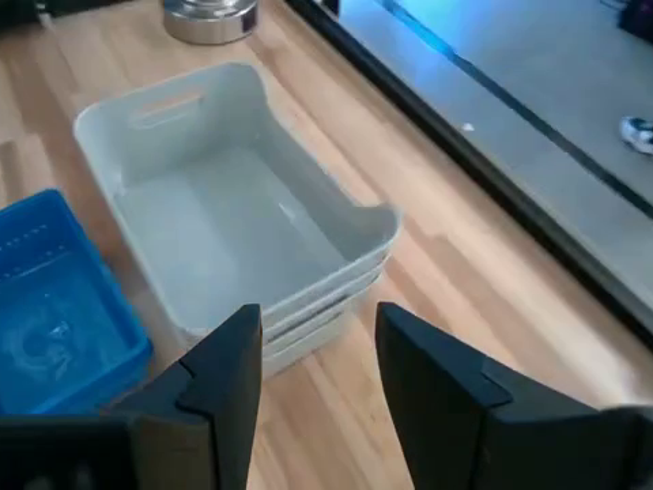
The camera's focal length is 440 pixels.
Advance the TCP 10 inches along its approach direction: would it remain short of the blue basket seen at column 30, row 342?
No.
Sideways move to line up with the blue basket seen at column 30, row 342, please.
19.8 centimetres to the left.
